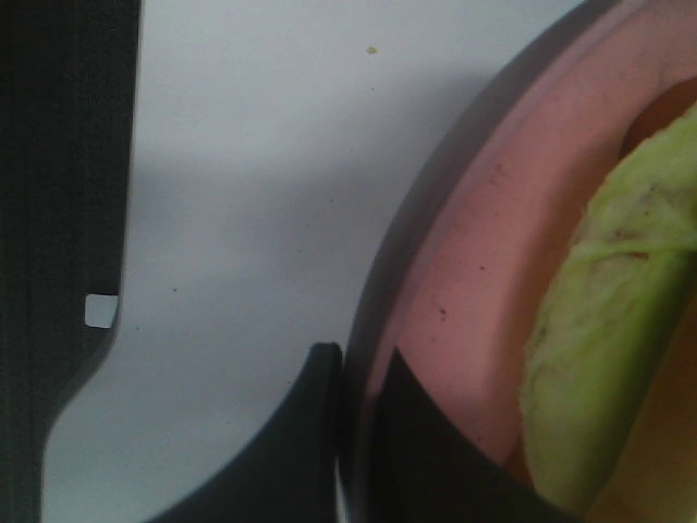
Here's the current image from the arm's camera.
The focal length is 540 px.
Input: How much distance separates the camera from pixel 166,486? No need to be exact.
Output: 25 cm.
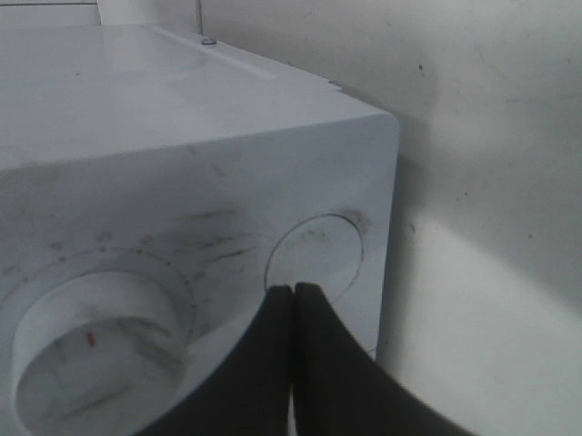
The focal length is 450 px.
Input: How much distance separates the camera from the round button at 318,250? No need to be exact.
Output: 14 cm.
